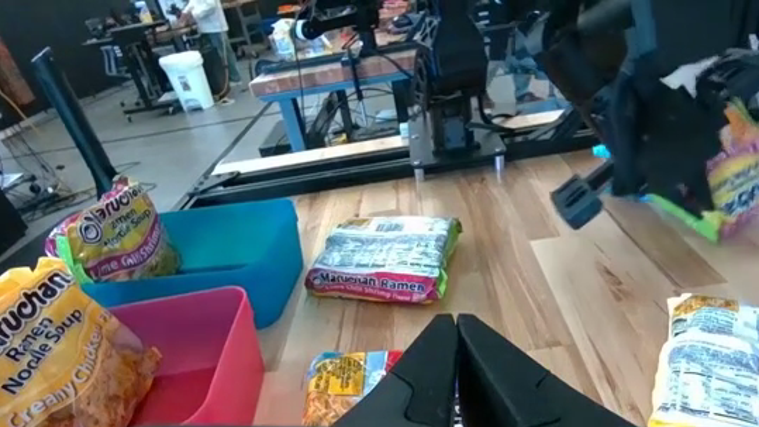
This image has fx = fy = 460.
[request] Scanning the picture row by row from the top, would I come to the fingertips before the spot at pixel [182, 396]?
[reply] yes
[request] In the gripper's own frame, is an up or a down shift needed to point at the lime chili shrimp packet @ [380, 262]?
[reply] down
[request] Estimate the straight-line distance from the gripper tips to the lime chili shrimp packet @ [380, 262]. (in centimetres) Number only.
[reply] 29.4
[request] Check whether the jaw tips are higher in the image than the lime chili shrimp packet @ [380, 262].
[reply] no
